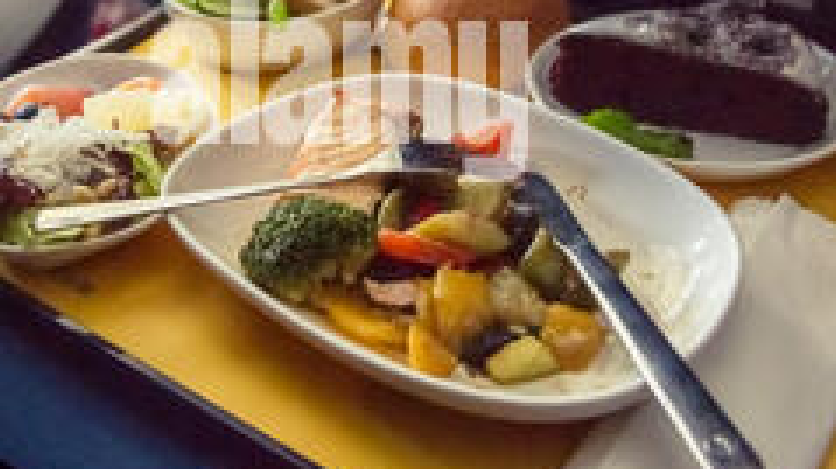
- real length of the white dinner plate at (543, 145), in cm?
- 20.6 cm
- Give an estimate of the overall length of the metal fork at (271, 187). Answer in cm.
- 15.3 cm
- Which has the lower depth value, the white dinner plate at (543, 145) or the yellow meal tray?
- the yellow meal tray
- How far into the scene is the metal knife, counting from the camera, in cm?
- 48.0 cm
